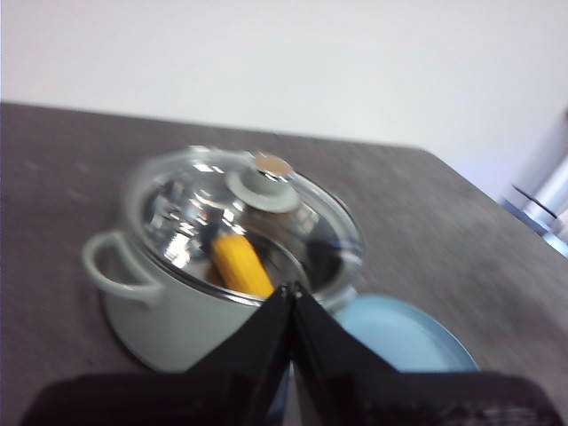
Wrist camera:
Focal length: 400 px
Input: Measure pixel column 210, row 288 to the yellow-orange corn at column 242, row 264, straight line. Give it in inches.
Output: 4.7 in
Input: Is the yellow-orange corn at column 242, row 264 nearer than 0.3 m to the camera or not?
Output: No
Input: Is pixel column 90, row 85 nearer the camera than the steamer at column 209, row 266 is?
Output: No
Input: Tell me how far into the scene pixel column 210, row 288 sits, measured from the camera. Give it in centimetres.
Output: 29.7 cm
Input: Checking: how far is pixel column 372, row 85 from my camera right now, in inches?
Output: 40.0 in
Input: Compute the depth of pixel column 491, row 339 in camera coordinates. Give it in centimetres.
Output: 58.8 cm
